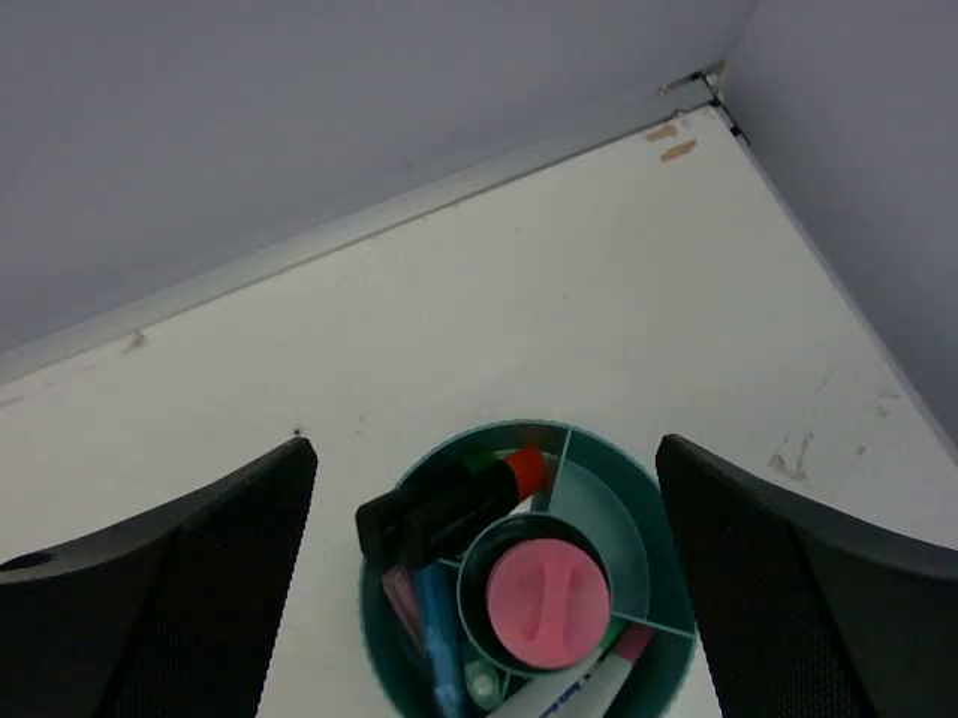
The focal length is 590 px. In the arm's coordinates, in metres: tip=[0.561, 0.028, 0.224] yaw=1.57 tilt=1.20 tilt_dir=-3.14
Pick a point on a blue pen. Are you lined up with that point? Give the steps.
Blue pen: pixel (437, 628)
Where the gripper would land if lowered straight down: (488, 495)
Error right in the picture ≈ -0.023 m
Error up in the picture ≈ -0.059 m
Picture right, in the arm's axes = (cos(yaw), sin(yaw)) = (cos(1.57), sin(1.57)) = (0.001, 1.000)
Picture up, in the arm's axes = (-sin(yaw), cos(yaw)) = (-1.000, 0.001)
Move = error right · picture right + error up · picture up = -0.023 · (0.001, 1.000) + (-0.059) · (-1.000, 0.001) = (0.059, -0.023) m
Goal = tip + move = (0.561, 0.028) + (0.059, -0.023) = (0.620, 0.005) m
Distance to move = √(0.059² + (-0.023)²) = 0.063 m
Lined up (within 0.02 m)? 0.063 ≥ 0.02, so no
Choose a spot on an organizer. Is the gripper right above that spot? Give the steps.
Organizer: pixel (606, 503)
Where the gripper would land if lowered straight down: (488, 495)
Error right in the picture ≈ 0.065 m
Error up in the picture ≈ 0.001 m
Picture right, in the arm's axes = (cos(yaw), sin(yaw)) = (cos(1.57), sin(1.57)) = (0.001, 1.000)
Picture up, in the arm's axes = (-sin(yaw), cos(yaw)) = (-1.000, 0.001)
Move = error right · picture right + error up · picture up = 0.065 · (0.001, 1.000) + 0.001 · (-1.000, 0.001) = (-0.001, 0.065) m
Goal = tip + move = (0.561, 0.028) + (-0.001, 0.065) = (0.560, 0.093) m
Distance to move = √((-0.001)² + 0.065²) = 0.065 m
Lined up (within 0.02 m)? 0.065 ≥ 0.02, so no
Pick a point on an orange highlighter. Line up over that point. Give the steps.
Orange highlighter: pixel (451, 509)
Where the gripper would land if lowered straight down: (488, 495)
Error right in the picture ≈ -0.017 m
Error up in the picture ≈ -0.008 m
Picture right, in the arm's axes = (cos(yaw), sin(yaw)) = (cos(1.57), sin(1.57)) = (0.001, 1.000)
Picture up, in the arm's axes = (-sin(yaw), cos(yaw)) = (-1.000, 0.001)
Move = error right · picture right + error up · picture up = -0.017 · (0.001, 1.000) + (-0.008) · (-1.000, 0.001) = (0.008, -0.017) m
Goal = tip + move = (0.561, 0.028) + (0.008, -0.017) = (0.569, 0.011) m
Distance to move = √(0.008² + (-0.017)²) = 0.019 m
Lined up before the move (within 0.02 m)? 0.019 < 0.02, so yes
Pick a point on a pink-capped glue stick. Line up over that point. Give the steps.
Pink-capped glue stick: pixel (550, 596)
Where the gripper would land if lowered straight down: (488, 495)
Error right in the picture ≈ 0.021 m
Error up in the picture ≈ -0.041 m
Picture right, in the arm's axes = (cos(yaw), sin(yaw)) = (cos(1.57), sin(1.57)) = (0.001, 1.000)
Picture up, in the arm's axes = (-sin(yaw), cos(yaw)) = (-1.000, 0.001)
Move = error right · picture right + error up · picture up = 0.021 · (0.001, 1.000) + (-0.041) · (-1.000, 0.001) = (0.041, 0.021) m
Goal = tip + move = (0.561, 0.028) + (0.041, 0.021) = (0.602, 0.049) m
Distance to move = √(0.041² + 0.021²) = 0.046 m
Lined up before the move (within 0.02 m)? 0.046 ≥ 0.02, so no
